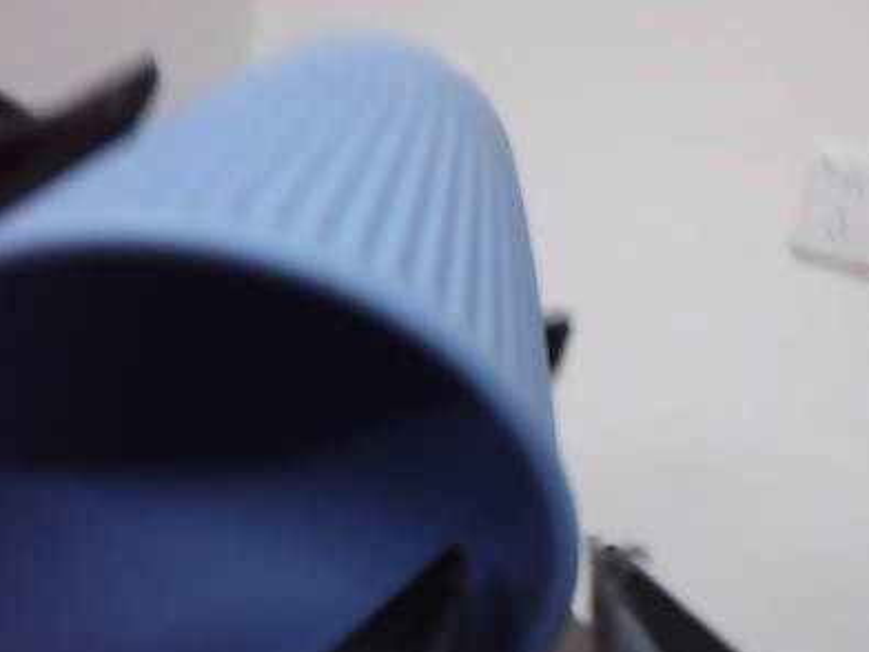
Query: If the hand keeps moving straight where it points, how far until the fingertips are level with the ribbed blue plastic cup, in inches?
Result: 1.3in from the fingertips.
Query: So if I just push forward from here, do I pass within 1in of the ribbed blue plastic cup? (yes/no)
Result: no
